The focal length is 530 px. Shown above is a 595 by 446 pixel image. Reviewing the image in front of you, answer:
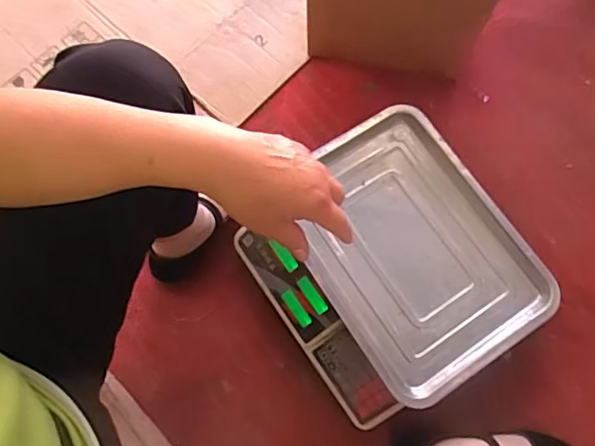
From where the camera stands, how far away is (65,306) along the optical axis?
0.508 meters

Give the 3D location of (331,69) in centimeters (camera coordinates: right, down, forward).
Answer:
(6.0, -26.4, 88.7)

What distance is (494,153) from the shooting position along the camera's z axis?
86.0 centimetres

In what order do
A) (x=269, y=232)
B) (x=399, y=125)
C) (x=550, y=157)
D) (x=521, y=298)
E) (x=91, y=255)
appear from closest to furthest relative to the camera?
(x=269, y=232) → (x=91, y=255) → (x=521, y=298) → (x=399, y=125) → (x=550, y=157)

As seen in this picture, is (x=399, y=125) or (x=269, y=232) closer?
(x=269, y=232)

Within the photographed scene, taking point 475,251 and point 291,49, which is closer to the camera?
point 475,251

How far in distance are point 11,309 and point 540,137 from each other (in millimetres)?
800

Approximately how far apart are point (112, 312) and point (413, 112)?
1.534 feet

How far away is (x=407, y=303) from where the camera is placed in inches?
26.90

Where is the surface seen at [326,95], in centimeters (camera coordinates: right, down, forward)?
(5.1, -22.0, 89.1)

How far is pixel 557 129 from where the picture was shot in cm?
87.2

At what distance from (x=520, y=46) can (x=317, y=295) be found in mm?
579

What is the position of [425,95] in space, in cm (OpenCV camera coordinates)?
(21.8, -21.7, 87.5)

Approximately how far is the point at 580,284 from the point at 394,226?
0.316 m

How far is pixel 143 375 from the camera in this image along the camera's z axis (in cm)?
77.3

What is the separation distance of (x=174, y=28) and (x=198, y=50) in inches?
2.74

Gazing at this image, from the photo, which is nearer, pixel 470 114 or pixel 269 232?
pixel 269 232

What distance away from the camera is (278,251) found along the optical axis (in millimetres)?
742

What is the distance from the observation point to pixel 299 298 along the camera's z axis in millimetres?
736

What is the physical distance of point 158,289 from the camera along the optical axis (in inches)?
31.18

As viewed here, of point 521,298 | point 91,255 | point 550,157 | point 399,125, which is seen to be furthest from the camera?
point 550,157

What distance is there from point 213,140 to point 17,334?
0.295 meters

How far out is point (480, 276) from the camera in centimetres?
69.0
